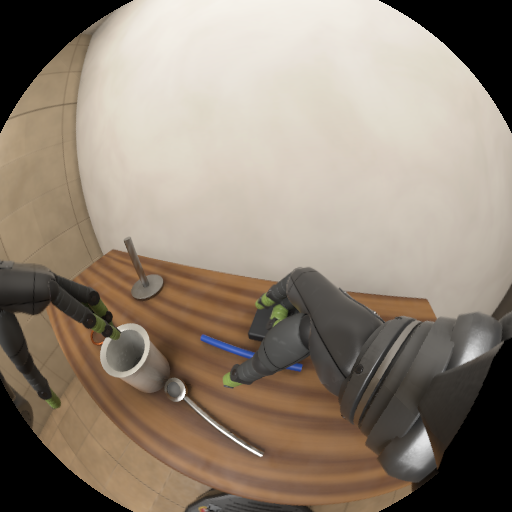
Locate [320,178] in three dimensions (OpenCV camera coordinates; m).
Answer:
(0.158, -0.190, 0.370)

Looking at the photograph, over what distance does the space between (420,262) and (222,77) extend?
806 mm

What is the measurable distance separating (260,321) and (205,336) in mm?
92

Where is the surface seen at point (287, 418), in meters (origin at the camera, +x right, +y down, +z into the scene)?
(0.039, 0.201, 0.141)

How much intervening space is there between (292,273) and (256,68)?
0.503 metres

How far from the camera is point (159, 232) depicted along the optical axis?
62.4 cm

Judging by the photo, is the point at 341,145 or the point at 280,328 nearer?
the point at 280,328

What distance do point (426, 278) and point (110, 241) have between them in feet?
5.255

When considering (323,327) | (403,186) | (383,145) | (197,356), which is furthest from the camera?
(403,186)

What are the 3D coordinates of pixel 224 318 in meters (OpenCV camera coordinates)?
(-0.056, 0.112, 0.289)

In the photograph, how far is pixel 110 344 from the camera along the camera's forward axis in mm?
152

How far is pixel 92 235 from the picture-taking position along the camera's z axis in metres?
0.839

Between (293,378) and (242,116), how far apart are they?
0.551 m

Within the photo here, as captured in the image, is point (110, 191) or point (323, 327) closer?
point (323, 327)

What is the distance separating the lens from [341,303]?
0.081 metres

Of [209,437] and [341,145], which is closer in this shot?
[209,437]

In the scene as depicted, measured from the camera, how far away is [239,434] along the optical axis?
123mm

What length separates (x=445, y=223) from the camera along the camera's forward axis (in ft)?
0.918

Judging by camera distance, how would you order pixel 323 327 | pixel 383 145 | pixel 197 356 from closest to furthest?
pixel 323 327 → pixel 197 356 → pixel 383 145

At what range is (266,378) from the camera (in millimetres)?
194

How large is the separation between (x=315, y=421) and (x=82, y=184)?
152.4cm

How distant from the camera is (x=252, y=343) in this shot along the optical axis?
0.245 metres

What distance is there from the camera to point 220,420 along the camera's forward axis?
5.48 inches
